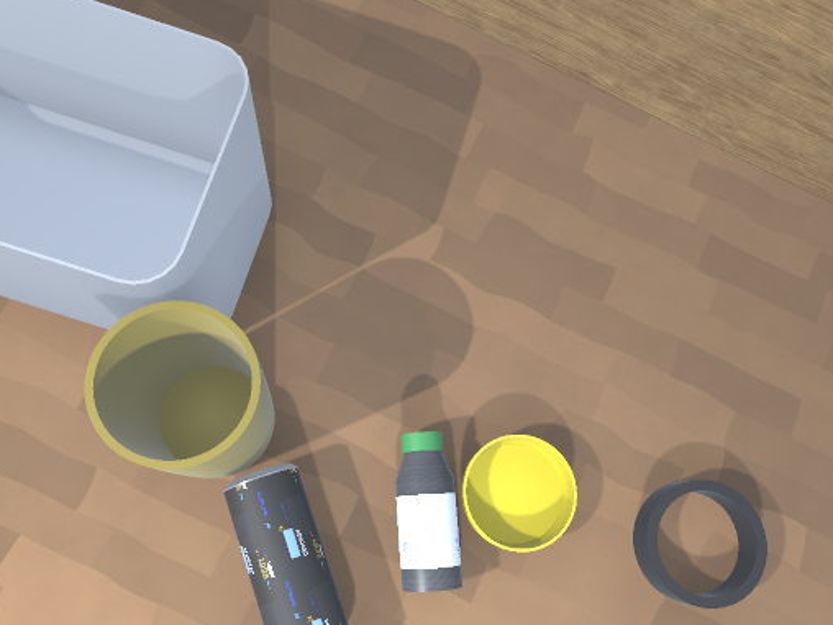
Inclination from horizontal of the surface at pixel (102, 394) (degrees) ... 89 degrees
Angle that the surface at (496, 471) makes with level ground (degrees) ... 0 degrees
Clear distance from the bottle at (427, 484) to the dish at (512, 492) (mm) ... 5 mm
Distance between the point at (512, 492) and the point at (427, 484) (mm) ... 78 mm
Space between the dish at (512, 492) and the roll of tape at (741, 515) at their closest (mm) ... 56 mm
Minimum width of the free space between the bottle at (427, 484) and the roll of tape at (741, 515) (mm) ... 137 mm
